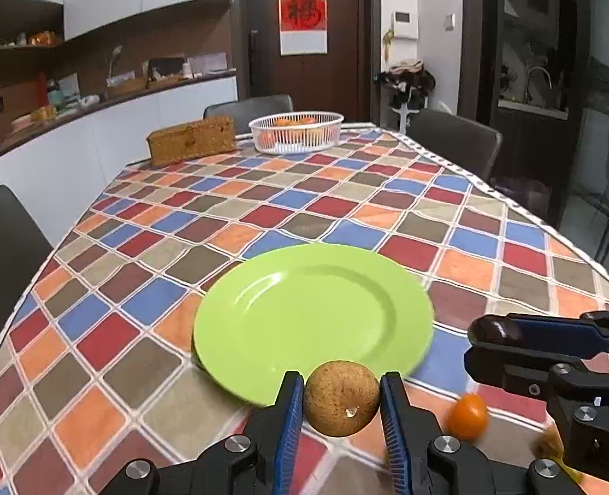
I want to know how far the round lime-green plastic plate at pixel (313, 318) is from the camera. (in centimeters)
31.2 cm.
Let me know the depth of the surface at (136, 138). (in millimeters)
1746 mm.
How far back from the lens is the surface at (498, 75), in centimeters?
156.0 cm.
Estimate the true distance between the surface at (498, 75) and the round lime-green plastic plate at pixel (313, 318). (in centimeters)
200.7 cm.
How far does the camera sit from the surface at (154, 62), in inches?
68.6 in.
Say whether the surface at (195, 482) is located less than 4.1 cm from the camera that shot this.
No.
